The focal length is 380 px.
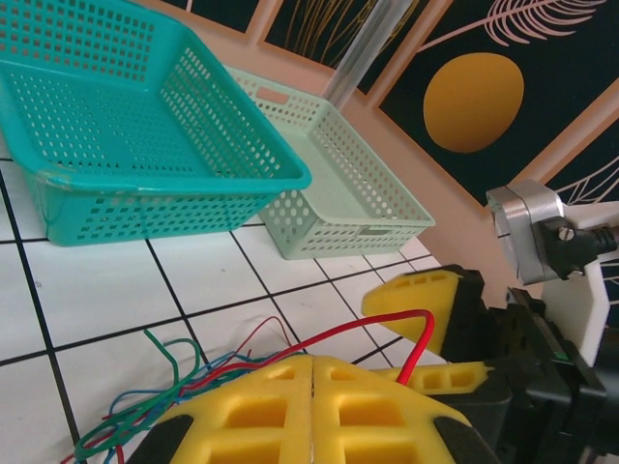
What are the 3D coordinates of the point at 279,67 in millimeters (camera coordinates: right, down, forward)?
(-56, -325, 742)

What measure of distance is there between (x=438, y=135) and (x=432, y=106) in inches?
2.29

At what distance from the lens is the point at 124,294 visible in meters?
0.31

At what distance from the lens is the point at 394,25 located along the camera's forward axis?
771 millimetres

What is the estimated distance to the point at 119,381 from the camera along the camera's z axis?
265 mm

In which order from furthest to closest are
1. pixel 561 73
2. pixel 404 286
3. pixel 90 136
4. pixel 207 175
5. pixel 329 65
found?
pixel 329 65, pixel 561 73, pixel 207 175, pixel 90 136, pixel 404 286

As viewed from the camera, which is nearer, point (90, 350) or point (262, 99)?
point (90, 350)

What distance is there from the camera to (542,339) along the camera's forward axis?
0.554 ft

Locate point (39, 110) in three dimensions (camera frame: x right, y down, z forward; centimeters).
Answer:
(-29.1, -13.4, 41.0)

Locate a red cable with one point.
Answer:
(364, 322)

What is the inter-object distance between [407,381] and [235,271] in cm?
27.0

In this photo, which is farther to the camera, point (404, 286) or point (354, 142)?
point (354, 142)

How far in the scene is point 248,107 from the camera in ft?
1.49

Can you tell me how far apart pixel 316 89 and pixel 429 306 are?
0.71 meters

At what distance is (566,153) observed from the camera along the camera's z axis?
0.60 metres

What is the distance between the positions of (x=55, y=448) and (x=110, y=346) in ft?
0.23

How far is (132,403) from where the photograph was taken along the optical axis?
0.851ft

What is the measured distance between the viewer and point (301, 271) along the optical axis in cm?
45.9
